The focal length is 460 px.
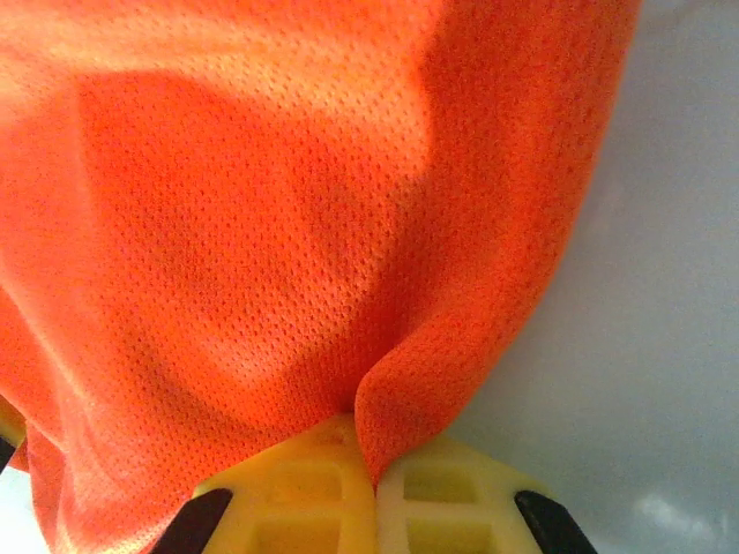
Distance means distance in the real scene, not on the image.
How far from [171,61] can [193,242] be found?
0.109 feet

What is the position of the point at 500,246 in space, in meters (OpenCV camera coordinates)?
(0.020, -0.005, 0.069)

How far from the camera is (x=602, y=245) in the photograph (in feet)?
0.211

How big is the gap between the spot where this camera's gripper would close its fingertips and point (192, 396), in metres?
0.039

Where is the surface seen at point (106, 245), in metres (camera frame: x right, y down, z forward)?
(-0.054, -0.007, 0.094)

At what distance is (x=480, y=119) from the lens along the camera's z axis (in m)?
0.067

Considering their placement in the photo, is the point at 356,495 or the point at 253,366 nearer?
the point at 356,495

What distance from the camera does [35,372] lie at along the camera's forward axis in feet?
0.421

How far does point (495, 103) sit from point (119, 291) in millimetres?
82

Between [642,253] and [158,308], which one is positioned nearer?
[642,253]

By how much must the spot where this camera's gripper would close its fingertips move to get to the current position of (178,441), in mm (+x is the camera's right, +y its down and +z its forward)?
(-42, 2, 3)

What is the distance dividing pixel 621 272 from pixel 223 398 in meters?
0.077

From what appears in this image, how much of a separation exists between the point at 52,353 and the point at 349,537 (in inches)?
3.63

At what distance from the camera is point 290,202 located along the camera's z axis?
80mm

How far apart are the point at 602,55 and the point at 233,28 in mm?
54

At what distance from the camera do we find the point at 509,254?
6.8 cm

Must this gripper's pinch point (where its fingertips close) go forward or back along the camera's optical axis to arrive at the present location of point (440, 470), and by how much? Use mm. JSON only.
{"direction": "back", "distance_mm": 22}

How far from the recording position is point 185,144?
8.7 centimetres

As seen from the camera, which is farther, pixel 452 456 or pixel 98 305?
pixel 98 305

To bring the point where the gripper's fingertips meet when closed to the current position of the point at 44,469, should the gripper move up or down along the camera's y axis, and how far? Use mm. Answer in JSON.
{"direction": "down", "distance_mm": 29}

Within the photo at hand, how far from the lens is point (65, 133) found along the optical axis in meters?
0.096

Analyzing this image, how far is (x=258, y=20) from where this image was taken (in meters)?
0.069

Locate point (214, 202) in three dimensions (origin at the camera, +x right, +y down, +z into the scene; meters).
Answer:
(-0.029, -0.014, 0.087)

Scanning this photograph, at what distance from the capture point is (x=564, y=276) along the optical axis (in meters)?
0.068

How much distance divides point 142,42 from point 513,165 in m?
0.068
